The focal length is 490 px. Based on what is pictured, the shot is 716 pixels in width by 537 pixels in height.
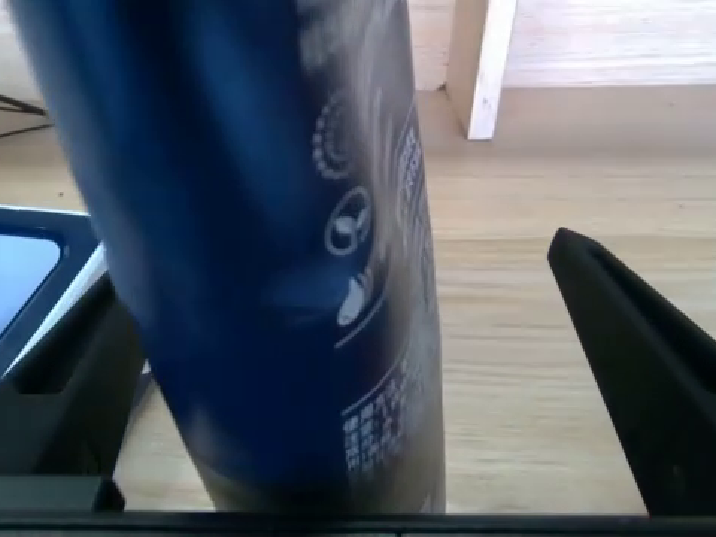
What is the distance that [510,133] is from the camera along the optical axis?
373 mm

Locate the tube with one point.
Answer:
(270,255)

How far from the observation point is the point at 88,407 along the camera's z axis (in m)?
0.080

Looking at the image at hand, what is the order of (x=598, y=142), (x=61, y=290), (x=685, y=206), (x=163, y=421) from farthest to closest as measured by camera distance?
1. (x=598, y=142)
2. (x=685, y=206)
3. (x=163, y=421)
4. (x=61, y=290)

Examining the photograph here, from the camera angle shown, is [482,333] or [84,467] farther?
[482,333]

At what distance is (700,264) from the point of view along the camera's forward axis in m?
0.266

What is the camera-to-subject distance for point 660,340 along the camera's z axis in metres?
0.089

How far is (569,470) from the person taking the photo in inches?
7.12

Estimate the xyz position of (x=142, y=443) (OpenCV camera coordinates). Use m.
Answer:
(-0.083, 0.068, 0.185)

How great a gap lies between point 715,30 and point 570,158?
170 millimetres

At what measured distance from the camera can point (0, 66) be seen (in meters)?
0.428

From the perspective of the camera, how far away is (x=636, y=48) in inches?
15.62

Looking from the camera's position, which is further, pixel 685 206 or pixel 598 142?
pixel 598 142

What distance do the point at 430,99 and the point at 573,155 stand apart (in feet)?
0.434

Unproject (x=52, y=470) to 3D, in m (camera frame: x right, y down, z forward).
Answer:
(-0.044, 0.029, 0.068)

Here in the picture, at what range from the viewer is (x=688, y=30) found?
38.8cm

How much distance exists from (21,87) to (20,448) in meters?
0.499

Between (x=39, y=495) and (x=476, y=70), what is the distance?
0.352 meters
